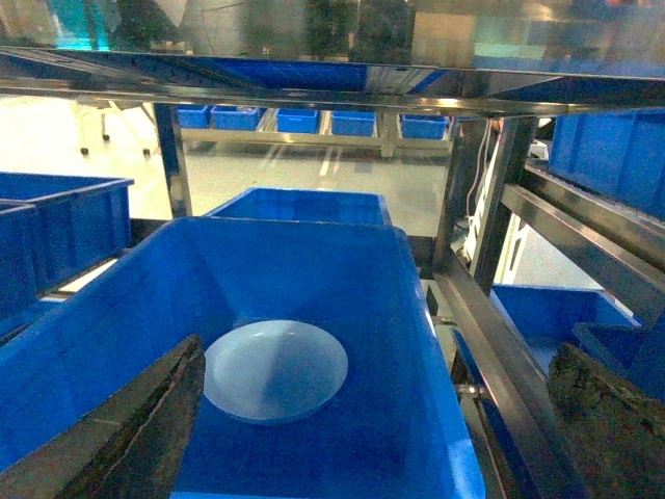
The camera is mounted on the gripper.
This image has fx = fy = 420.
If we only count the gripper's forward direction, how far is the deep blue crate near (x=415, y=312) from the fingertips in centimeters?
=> approx. 23.4 cm
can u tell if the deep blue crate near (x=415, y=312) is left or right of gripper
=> right
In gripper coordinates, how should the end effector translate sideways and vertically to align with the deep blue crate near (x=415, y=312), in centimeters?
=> right: 5.8 cm; down: 16.7 cm
